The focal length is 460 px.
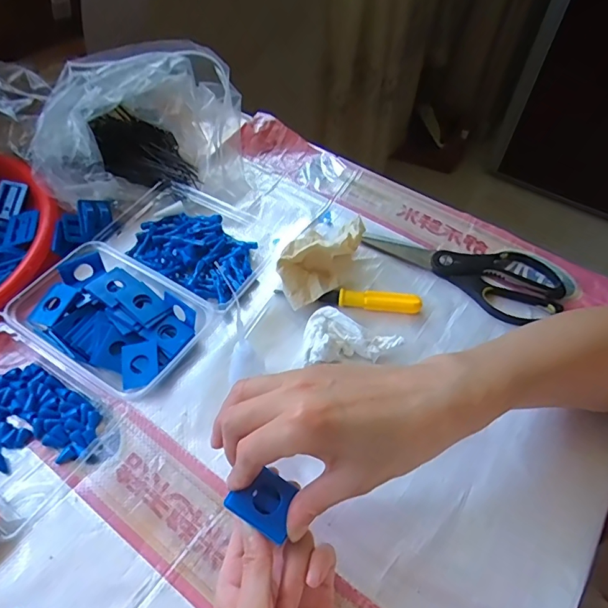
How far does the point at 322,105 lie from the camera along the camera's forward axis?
1.460m

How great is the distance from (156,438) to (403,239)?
329 millimetres

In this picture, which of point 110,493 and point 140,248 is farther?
point 140,248

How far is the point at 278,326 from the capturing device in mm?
456

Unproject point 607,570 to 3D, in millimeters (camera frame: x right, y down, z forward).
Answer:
(746, 656, 1125)

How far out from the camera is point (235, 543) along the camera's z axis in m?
0.302

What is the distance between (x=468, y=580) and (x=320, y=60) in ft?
4.465

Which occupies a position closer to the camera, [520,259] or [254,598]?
[254,598]

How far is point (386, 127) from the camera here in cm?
158.1

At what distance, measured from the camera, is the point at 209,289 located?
46.3cm

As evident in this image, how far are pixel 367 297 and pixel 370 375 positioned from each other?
0.190 meters

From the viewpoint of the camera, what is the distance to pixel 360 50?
1307 mm

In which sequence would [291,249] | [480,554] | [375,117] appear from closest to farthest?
[480,554] → [291,249] → [375,117]

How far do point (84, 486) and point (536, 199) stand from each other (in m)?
1.996

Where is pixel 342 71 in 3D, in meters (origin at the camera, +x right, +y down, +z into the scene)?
(0.114, -0.692, 1.358)

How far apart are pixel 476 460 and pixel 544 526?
66mm

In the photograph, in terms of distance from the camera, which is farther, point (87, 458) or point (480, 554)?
point (87, 458)

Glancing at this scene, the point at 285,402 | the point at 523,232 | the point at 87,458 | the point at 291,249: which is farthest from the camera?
the point at 523,232

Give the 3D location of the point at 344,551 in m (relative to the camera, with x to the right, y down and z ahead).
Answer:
(0.029, 0.179, 0.330)

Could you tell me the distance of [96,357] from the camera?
0.410m

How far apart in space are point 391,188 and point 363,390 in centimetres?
38.2

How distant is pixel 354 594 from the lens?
316 mm

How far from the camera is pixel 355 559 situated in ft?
1.076
